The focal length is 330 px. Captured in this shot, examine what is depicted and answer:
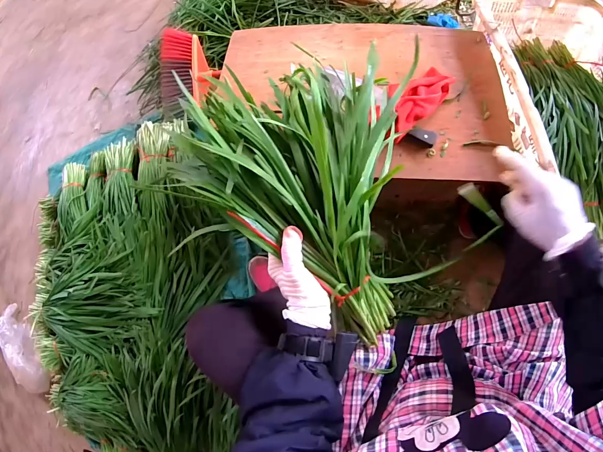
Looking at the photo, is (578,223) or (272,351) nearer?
(578,223)

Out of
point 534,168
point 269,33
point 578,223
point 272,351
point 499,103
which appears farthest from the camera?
point 269,33

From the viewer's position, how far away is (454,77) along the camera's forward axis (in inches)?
21.76

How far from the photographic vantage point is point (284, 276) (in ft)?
1.354

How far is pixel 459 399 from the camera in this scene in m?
0.323

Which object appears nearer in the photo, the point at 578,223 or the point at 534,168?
the point at 578,223

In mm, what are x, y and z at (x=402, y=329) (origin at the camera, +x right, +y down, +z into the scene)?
(165, 177, 523)

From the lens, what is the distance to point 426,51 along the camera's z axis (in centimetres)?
59.0

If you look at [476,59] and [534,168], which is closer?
[534,168]

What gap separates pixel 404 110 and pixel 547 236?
13.53 inches

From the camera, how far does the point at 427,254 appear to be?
80.4 cm

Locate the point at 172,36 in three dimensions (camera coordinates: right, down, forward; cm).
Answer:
(-41.8, -57.0, 85.5)

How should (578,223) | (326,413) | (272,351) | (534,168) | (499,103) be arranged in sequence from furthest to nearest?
(499,103) > (272,351) > (326,413) > (534,168) > (578,223)

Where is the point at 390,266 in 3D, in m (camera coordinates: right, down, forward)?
(0.222, 0.104, 0.812)

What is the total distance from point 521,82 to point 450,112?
0.158m

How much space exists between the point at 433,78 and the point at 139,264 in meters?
0.819

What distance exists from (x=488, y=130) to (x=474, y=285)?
0.410 metres

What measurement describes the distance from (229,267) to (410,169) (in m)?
0.554

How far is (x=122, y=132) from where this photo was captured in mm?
1005

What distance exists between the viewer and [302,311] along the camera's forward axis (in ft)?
1.328

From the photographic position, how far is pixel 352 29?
2.041 feet

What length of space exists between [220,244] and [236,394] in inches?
21.35

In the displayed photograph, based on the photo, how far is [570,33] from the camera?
2.042ft
